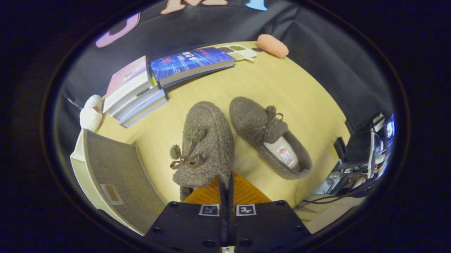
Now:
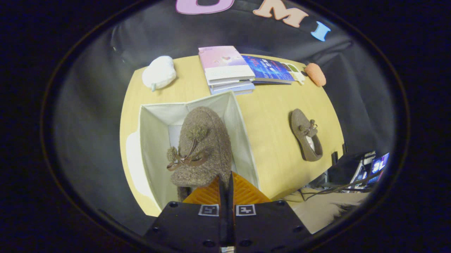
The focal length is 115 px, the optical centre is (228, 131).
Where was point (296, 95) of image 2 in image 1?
[242, 77]
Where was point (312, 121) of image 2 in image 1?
[269, 109]
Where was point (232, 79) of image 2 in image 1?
[128, 98]
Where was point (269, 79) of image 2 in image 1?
[183, 73]
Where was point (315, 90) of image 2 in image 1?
[277, 63]
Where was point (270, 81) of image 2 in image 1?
[190, 75]
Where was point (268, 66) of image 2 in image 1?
[188, 58]
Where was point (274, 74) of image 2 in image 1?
[194, 63]
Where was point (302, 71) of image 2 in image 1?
[254, 48]
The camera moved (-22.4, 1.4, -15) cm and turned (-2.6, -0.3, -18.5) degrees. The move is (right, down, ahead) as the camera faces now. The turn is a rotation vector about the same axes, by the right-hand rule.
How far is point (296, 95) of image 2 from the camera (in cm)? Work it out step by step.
Same point in image 1: (242, 77)
Lens distortion: too large to triangulate
Estimated depth ≈ 48.1 cm
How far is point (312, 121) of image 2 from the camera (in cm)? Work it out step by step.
Same point in image 1: (269, 109)
Lens distortion: too large to triangulate
Estimated depth ≈ 35.0 cm
